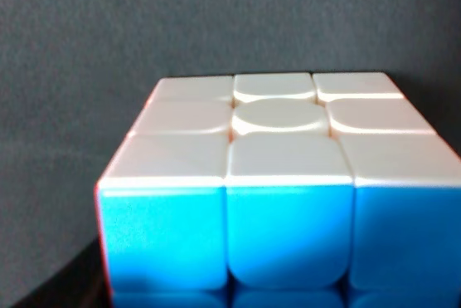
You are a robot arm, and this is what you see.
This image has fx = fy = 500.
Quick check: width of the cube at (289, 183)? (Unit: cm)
1.9 cm
